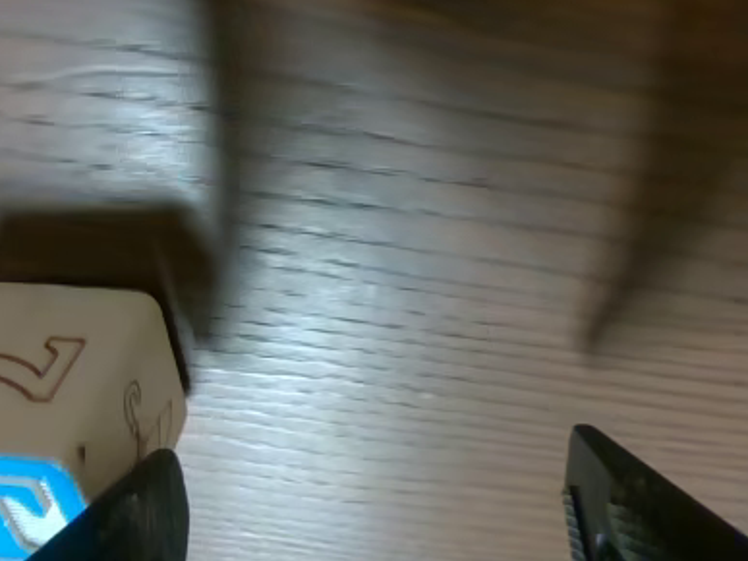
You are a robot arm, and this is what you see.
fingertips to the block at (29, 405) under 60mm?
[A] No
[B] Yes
B
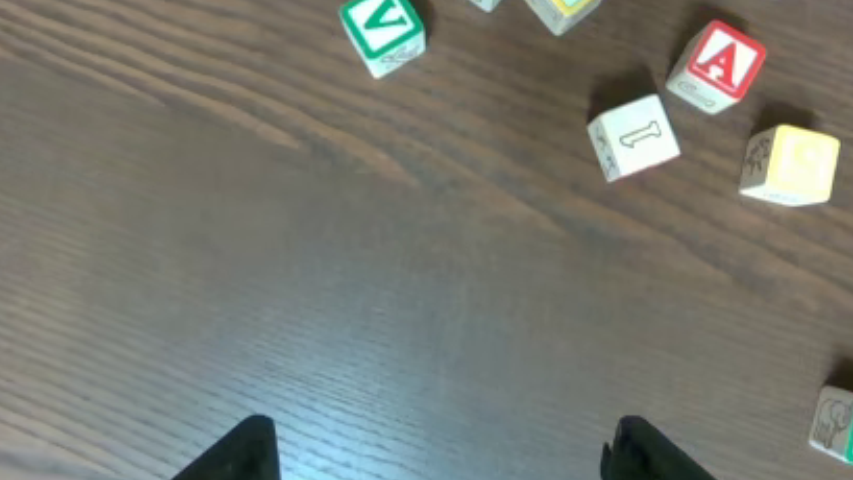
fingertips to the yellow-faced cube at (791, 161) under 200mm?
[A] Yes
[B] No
B
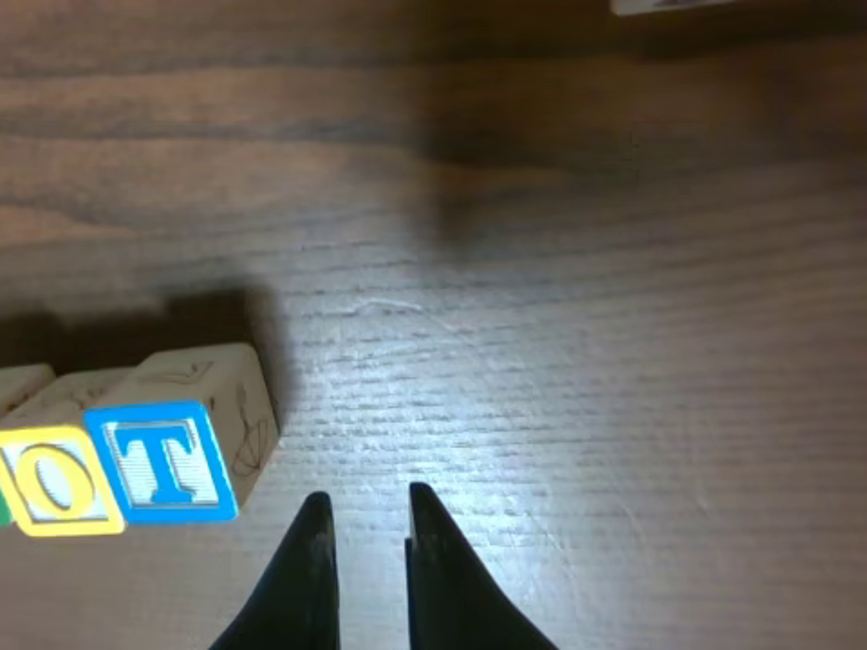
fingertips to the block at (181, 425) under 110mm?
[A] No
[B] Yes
B
